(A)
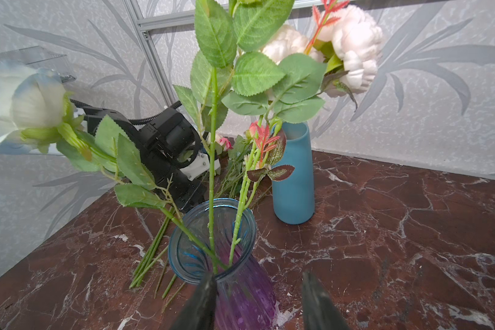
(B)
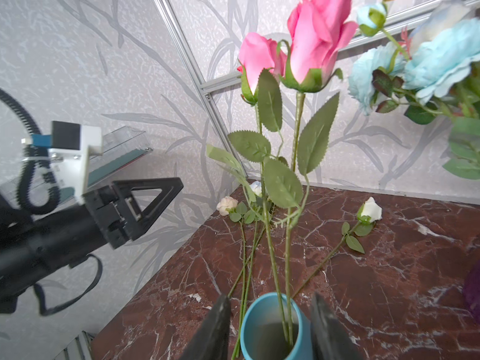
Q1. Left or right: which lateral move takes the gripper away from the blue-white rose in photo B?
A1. left

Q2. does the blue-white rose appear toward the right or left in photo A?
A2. left

